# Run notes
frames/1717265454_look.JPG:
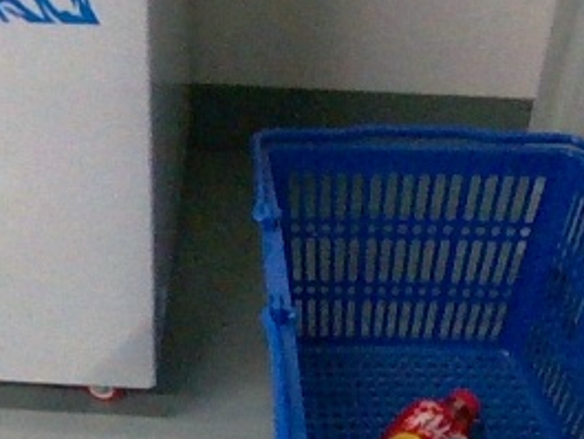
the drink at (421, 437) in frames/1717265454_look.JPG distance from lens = 78.1 cm.
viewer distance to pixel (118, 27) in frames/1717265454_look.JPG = 63.4 cm.
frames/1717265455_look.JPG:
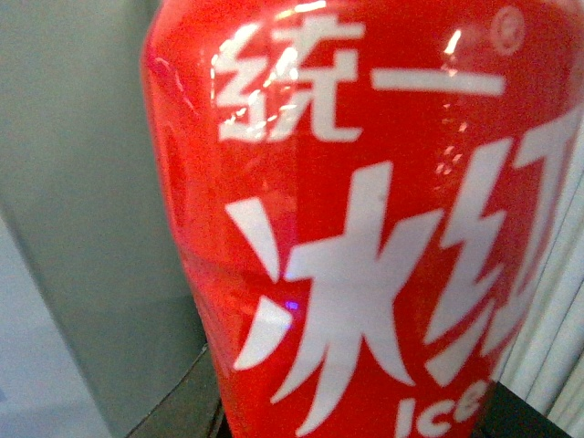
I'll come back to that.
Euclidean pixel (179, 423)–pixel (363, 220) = 4.8 cm.
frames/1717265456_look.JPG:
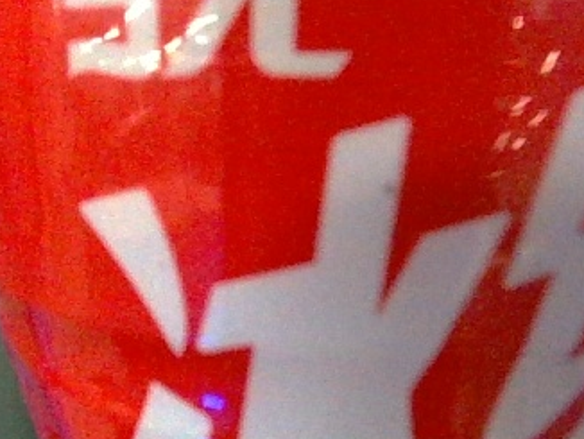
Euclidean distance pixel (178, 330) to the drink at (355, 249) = 1.7 cm.
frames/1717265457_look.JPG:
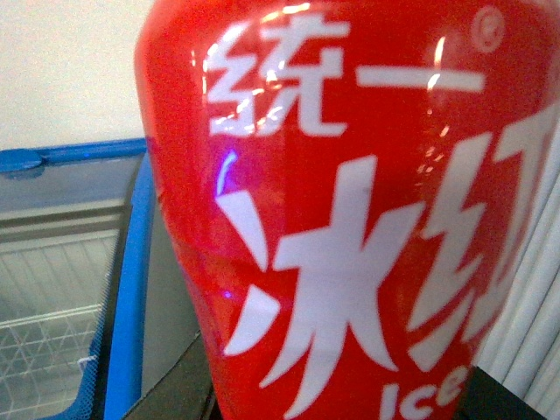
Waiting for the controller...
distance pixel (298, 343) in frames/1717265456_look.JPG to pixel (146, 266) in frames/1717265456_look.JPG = 1.5 cm.
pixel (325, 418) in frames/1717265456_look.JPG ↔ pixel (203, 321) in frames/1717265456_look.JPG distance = 1.3 cm.
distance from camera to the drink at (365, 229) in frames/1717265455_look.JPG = 6.7 cm.
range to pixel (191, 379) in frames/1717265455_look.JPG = 7.3 cm.
